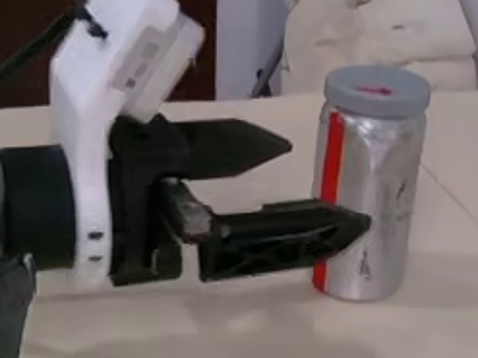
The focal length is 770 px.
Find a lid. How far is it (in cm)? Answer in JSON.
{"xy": [378, 91], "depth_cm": 35.5}
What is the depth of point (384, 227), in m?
0.376
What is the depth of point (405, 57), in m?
1.022
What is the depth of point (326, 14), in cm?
114.7
